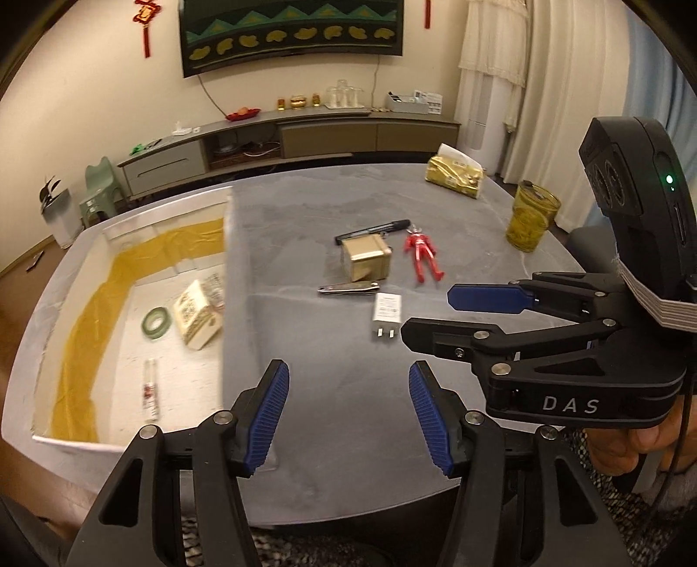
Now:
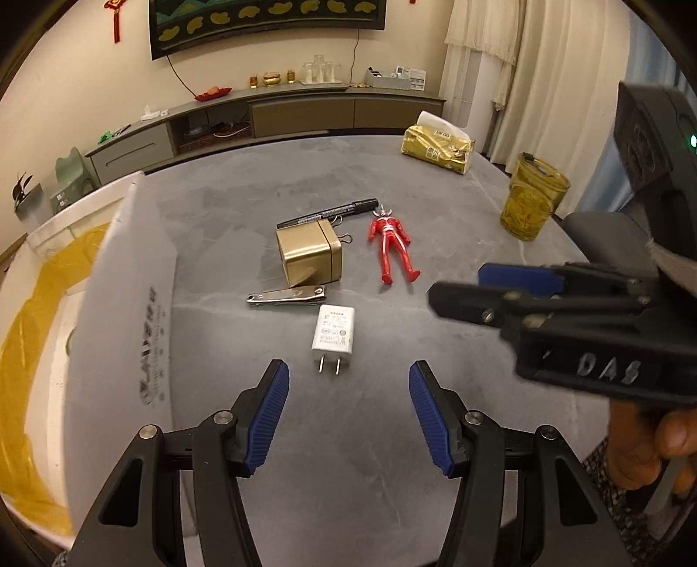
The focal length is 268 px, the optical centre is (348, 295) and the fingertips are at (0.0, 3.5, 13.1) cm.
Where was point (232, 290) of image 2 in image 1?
[304, 284]
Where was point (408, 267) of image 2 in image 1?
[435, 270]
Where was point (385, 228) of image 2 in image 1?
[417, 242]
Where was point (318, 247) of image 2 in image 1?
[375, 252]
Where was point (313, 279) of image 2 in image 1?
[369, 276]
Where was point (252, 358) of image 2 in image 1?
[325, 331]
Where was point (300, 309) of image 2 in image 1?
[360, 297]
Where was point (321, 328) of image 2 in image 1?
[378, 307]
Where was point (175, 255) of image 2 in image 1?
[249, 257]
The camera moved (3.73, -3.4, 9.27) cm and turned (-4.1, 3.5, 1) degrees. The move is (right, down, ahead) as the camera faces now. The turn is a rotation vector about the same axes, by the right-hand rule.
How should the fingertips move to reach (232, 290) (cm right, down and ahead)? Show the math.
Same point in image 1: (304, 284)
Lens distortion: too large to triangulate
Estimated depth ≈ 25.4 cm
Right of the camera ≈ -11.7 cm
Down from the camera ≈ -0.5 cm
From the fingertips = (right, down, depth) − fingertips = (-11.7, -0.5, 25.4) − (0.0, 3.5, 13.1) = (-11.7, -4.0, 12.3) cm
Would the fingertips close on that exact spot? no
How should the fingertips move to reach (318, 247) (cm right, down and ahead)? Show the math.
Same point in image 1: (375, 252)
Lens distortion: small
Without the rotation = (375, 252) rotated by (4.1, -3.5, -1) degrees = (358, 232)
Disparity in x = 358 − 318 = 40 px
Pixels from centre = 358 − 348 = 10 px
Depth = (focal length × move right − pixels from centre × move ahead) / disparity = (268 × 3.73 − 10 × 9.27) / 40 = (999.64 − 92.7) / 40 = 906.94 / 40 = 22.7 cm
Right of the camera = (x − centre x) × depth / focal length = (318 − 348) × 22.7 / 268 = -2.5 cm
Down from the camera = (y − centre y) × depth / focal length = (247 − 295) × 22.7 / 268 = -4.1 cm
From the fingertips = (right, down, depth) − fingertips = (-2.5, -4.1, 22.7) − (0.0, 3.5, 13.1) = (-2.5, -7.6, 9.6) cm
Would the fingertips close on that exact spot? no
